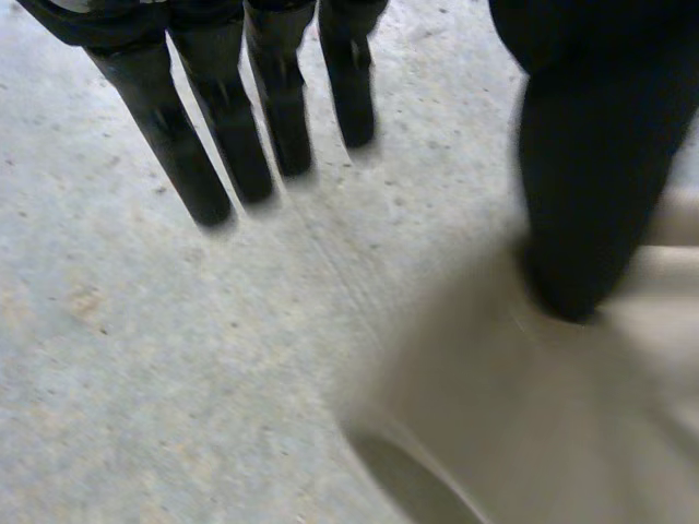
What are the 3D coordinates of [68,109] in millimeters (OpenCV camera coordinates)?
(-315, -174, 474)

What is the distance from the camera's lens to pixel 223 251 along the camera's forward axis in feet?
1.53

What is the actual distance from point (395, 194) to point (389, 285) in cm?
12.0

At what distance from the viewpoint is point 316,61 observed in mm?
577

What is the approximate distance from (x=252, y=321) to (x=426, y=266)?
215 millimetres

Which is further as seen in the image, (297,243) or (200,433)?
(297,243)

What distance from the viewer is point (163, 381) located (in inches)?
16.26

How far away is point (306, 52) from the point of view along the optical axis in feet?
1.89

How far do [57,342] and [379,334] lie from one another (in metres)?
0.32

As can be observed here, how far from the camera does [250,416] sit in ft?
1.39

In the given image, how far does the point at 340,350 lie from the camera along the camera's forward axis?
1.521 feet

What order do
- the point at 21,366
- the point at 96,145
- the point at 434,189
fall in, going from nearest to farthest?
the point at 21,366 < the point at 96,145 < the point at 434,189

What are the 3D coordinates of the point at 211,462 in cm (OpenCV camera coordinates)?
(-13.1, 18.5, 40.1)

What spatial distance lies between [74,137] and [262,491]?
423 millimetres

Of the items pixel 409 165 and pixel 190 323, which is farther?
pixel 409 165

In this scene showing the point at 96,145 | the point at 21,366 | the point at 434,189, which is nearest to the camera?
the point at 21,366

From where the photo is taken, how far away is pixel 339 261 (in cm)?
49.5

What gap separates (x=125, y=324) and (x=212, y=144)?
0.22 m

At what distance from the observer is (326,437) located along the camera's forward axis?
1.420 feet

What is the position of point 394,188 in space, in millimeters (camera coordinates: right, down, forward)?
(56, -98, 544)

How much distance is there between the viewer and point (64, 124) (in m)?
0.47

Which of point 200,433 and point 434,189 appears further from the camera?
point 434,189

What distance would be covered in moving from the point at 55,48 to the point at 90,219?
0.22 m
